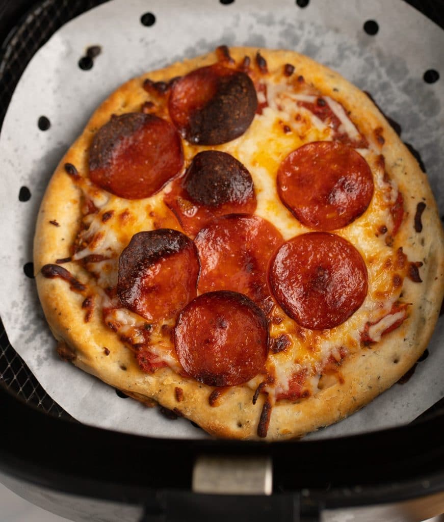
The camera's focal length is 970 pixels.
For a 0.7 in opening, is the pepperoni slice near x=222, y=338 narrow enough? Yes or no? no
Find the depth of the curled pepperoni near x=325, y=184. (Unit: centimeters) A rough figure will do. 42 cm
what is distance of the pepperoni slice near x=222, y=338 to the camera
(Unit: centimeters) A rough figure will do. 39 cm
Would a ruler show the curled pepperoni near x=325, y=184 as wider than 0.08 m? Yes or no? no
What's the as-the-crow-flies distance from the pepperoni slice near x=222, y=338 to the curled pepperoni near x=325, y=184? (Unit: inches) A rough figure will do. 3 in
